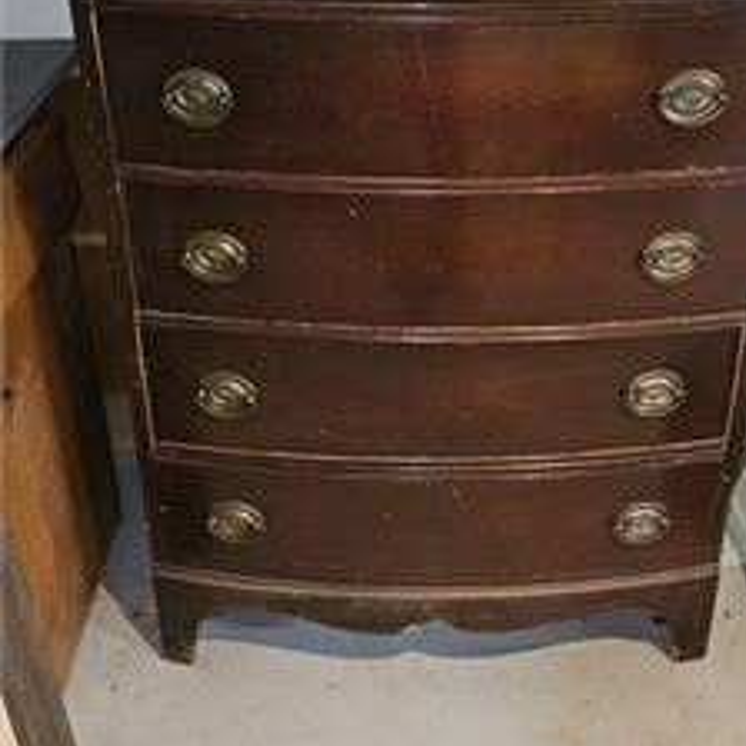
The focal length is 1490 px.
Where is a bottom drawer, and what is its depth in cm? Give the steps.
Pixel: (441, 524)
Opposite edges: (154, 531), (721, 517)
Apparent size = √((721 − 154)² + (531 − 517)²) = 567 px
True size ≈ 72.1 cm
Depth = focal length × true size / apparent size = 1490 × 72.1 / 567 = 189.5 cm
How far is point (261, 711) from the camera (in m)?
1.998
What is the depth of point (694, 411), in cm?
182.4
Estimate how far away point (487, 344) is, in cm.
173.8
